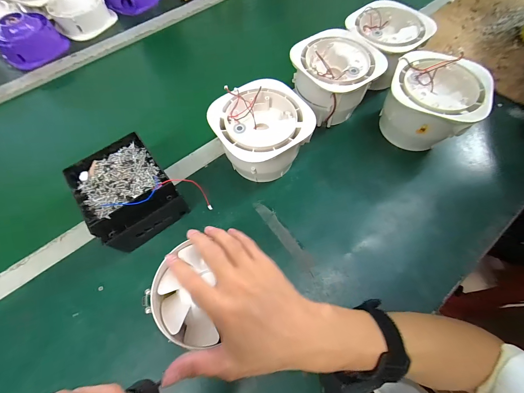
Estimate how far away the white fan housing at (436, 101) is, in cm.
43.1
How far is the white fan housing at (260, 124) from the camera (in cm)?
40.5
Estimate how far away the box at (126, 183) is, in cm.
38.0
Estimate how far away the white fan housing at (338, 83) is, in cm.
45.9
